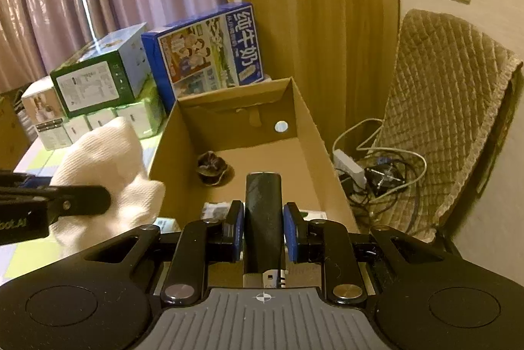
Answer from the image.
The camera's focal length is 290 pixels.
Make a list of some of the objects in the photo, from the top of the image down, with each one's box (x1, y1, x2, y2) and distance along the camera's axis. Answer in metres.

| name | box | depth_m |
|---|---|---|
| blue milk carton box | [142, 2, 264, 112] | 0.666 |
| quilted brown chair | [366, 10, 522, 242] | 0.578 |
| green and white box | [50, 23, 151, 118] | 0.550 |
| green and white box | [116, 77, 166, 139] | 0.617 |
| open cardboard box | [150, 79, 358, 232] | 0.546 |
| green and white box | [87, 108, 117, 130] | 0.603 |
| green and white box | [63, 115, 91, 143] | 0.604 |
| white power strip | [333, 150, 366, 189] | 0.858 |
| dark brown crumpled object | [197, 151, 230, 186] | 0.479 |

